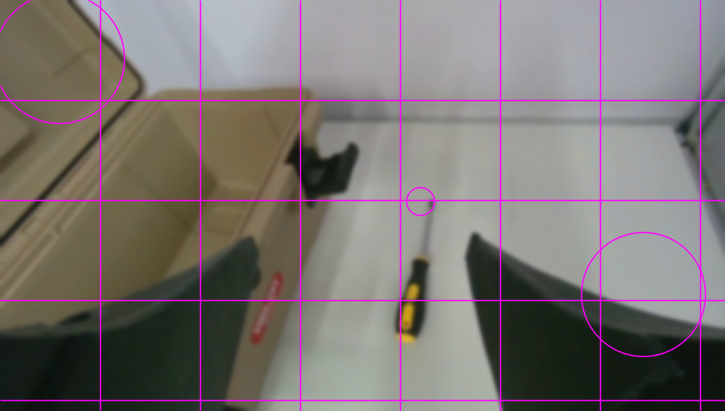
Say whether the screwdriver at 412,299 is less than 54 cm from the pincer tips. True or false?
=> true
